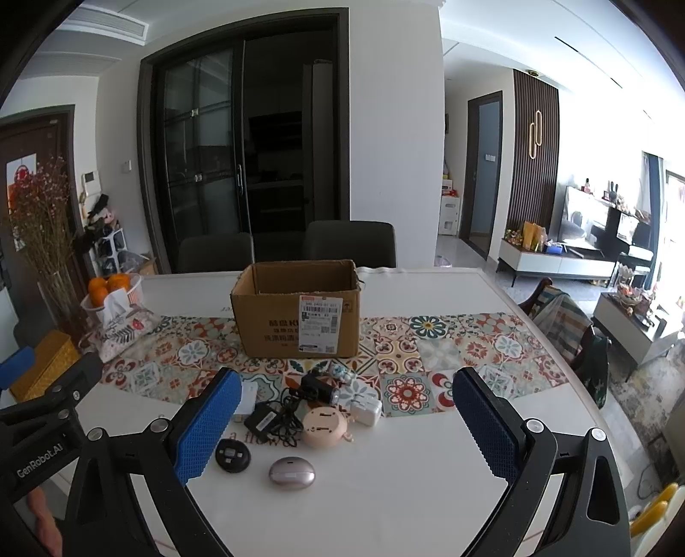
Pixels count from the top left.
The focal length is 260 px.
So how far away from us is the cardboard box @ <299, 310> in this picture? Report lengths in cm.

Roughly 46 cm from the viewpoint.

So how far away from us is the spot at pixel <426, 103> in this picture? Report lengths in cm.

Roughly 128 cm from the viewpoint.

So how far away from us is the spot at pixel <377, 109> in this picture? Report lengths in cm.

Roughly 130 cm from the viewpoint.

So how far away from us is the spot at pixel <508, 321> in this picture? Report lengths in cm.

Roughly 62 cm from the viewpoint.

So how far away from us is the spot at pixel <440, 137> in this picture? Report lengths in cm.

Roughly 139 cm from the viewpoint.

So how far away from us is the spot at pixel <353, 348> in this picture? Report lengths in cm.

Roughly 51 cm from the viewpoint.

